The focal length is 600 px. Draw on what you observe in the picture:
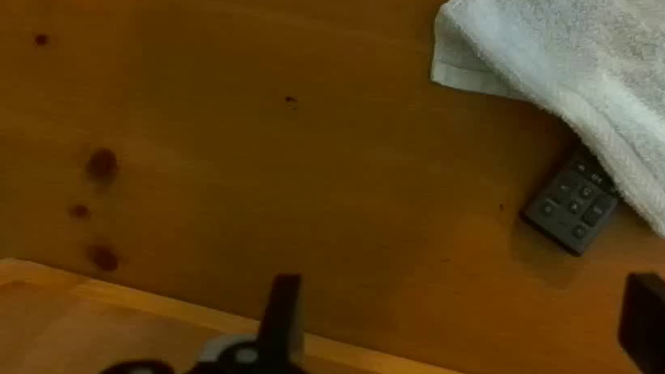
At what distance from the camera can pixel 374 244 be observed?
0.447 metres

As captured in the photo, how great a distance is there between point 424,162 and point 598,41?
0.465 feet

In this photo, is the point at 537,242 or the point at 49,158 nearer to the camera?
the point at 537,242

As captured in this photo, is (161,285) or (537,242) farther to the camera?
(161,285)

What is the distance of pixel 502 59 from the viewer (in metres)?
0.404

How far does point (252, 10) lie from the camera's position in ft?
1.488

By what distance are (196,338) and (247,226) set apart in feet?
0.319

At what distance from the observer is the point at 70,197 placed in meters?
0.483

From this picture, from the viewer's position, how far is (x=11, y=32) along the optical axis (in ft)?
1.589

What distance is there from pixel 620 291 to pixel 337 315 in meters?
0.209

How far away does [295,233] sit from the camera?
45.6 centimetres

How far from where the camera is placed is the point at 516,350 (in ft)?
1.422

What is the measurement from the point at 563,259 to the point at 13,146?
435 mm

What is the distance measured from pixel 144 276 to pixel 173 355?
0.126 meters

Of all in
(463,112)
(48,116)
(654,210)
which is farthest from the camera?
(48,116)

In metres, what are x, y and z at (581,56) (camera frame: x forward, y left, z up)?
(0.399, -0.167, 0.087)

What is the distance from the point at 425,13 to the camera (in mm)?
434

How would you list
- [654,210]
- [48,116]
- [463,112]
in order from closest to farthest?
1. [654,210]
2. [463,112]
3. [48,116]

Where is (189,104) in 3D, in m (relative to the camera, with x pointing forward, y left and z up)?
(0.464, 0.109, 0.063)

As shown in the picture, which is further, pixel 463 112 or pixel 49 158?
pixel 49 158

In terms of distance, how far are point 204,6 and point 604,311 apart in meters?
0.372

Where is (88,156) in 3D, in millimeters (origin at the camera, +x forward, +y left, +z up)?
(479, 191, 23)

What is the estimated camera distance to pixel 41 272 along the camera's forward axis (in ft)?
1.547
